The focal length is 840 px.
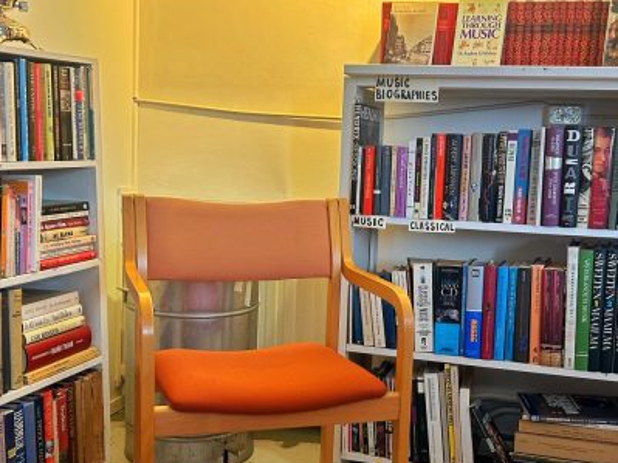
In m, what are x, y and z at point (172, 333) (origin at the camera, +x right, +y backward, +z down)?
(-0.40, -2.49, 0.30)

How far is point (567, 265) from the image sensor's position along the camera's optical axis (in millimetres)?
2207

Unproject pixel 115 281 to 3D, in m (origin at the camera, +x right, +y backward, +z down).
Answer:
(-0.66, -2.88, 0.17)

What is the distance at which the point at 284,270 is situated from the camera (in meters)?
2.14

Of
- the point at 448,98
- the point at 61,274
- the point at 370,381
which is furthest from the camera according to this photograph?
the point at 448,98

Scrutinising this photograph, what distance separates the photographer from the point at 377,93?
231 centimetres

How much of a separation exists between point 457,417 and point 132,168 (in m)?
1.42

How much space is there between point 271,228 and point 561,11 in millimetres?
972

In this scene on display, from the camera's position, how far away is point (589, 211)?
2.19 meters

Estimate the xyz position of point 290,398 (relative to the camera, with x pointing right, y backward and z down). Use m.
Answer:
(-0.04, -1.69, 0.34)

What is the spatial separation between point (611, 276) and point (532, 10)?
2.45ft

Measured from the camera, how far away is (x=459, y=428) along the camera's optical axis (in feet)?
7.57

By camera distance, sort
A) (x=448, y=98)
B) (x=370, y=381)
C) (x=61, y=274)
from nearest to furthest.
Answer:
1. (x=370, y=381)
2. (x=61, y=274)
3. (x=448, y=98)

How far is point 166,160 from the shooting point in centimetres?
293

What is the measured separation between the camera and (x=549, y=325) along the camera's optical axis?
223 centimetres

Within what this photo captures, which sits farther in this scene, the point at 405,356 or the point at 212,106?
the point at 212,106

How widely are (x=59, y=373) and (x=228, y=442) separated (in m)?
0.60

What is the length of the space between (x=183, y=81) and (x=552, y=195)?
4.40 ft

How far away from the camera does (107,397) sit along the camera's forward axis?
2.31m

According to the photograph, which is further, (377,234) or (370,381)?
(377,234)

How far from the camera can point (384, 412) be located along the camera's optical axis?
1.80 meters

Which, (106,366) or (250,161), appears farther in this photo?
(250,161)

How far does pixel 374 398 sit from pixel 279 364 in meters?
0.26
